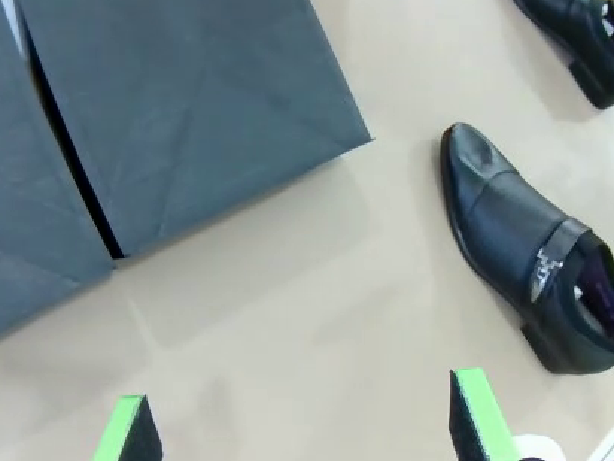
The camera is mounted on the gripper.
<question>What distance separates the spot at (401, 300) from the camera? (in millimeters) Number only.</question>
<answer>462</answer>
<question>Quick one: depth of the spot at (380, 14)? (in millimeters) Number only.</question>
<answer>555</answer>
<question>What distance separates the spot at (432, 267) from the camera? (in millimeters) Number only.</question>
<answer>481</answer>
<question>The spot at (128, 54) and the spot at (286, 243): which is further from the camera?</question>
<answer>spot at (286, 243)</answer>
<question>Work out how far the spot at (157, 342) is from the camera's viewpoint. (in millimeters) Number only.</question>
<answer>385</answer>
